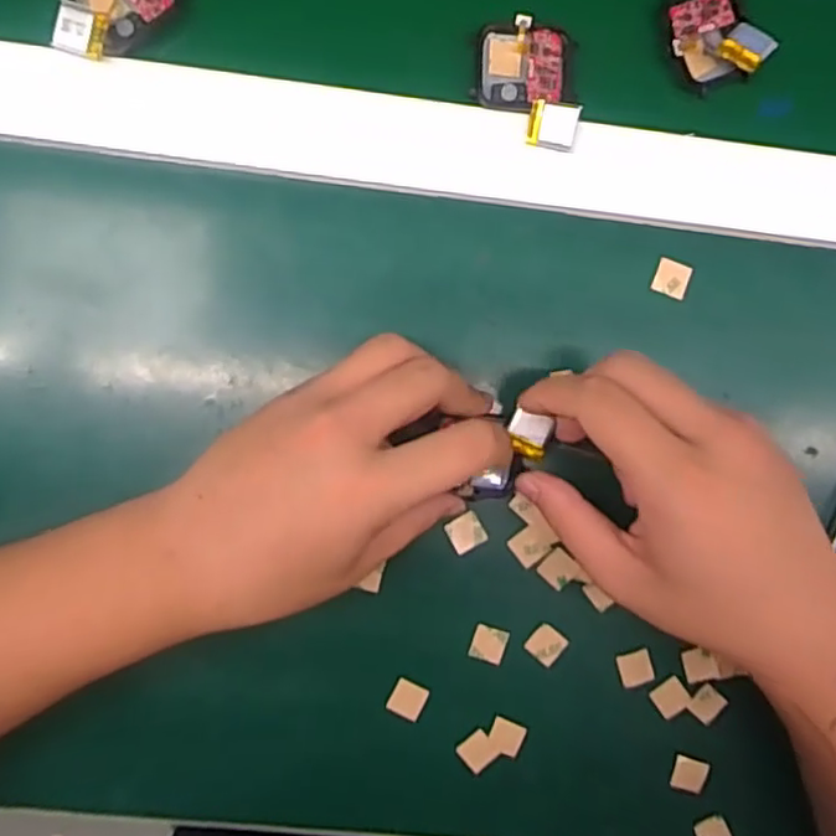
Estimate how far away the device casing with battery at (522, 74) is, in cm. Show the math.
Opposite edges: (529, 15), (529, 144)
True size ~ 5.7 cm
Size in pixels = 144 - 15 = 129 px
Focal length ~ 740 px
Distance = focal length * true size / size in pixels = 740 * 5.7 / 129 = 32.7 cm
